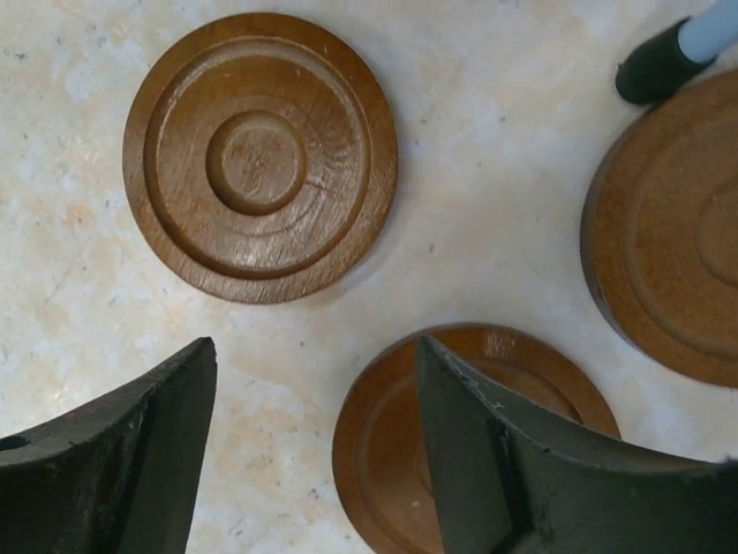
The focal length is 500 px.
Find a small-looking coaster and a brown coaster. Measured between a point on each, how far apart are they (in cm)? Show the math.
Small-looking coaster: pixel (699, 216), depth ≈ 17.2 cm
Brown coaster: pixel (261, 149), depth ≈ 19.4 cm
Offset across the image ≈ 15.8 cm
Depth offset = 19.4 − 17.2 = 2.2 cm
Distance = √(offset across the image² + depth offset²) = √(15.8² + 2.2²) = 16.0 cm
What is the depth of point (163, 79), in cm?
19.3
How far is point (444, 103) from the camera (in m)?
0.187
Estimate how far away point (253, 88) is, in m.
0.191
